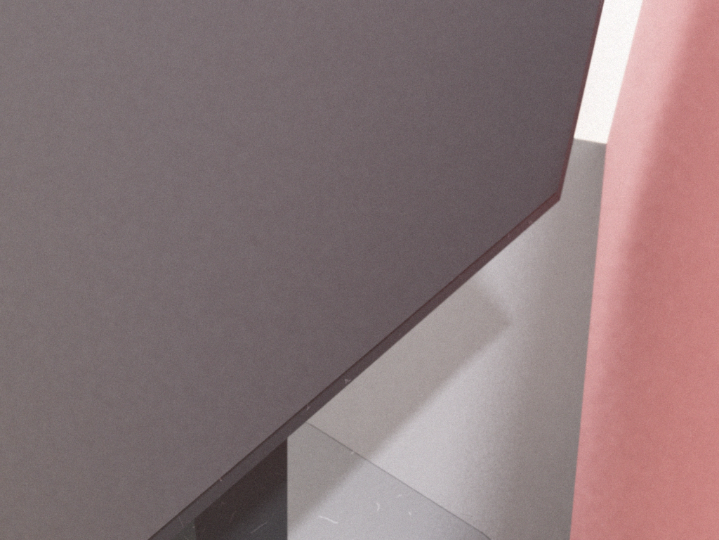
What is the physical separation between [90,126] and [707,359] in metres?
0.171

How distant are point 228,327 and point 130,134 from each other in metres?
0.087

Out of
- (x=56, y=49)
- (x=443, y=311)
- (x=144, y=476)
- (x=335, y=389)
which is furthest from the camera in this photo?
(x=443, y=311)

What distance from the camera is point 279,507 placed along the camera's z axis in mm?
388

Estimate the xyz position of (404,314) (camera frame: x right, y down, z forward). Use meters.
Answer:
(0.021, 0.021, 0.389)

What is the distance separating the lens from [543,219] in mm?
713

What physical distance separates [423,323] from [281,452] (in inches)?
9.66

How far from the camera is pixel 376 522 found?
1.470 ft

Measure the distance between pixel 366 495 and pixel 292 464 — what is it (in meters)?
0.046

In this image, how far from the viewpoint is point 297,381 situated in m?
0.332

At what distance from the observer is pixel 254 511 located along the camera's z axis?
37.0 centimetres

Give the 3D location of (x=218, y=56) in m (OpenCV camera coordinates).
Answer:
(-0.037, -0.057, 0.224)

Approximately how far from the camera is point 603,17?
0.825m

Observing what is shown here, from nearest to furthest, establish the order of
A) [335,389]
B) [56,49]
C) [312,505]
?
1. [56,49]
2. [335,389]
3. [312,505]

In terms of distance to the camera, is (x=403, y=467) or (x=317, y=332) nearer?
(x=317, y=332)

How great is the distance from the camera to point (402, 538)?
1.446 ft

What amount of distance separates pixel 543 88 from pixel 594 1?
5.3 cm

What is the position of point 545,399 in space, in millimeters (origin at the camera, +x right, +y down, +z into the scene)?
(119, 83, 542)

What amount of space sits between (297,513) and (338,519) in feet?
0.073

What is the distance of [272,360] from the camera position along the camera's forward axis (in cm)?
31.0

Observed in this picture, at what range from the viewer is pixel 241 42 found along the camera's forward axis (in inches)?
9.02

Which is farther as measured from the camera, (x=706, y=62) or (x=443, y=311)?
(x=443, y=311)
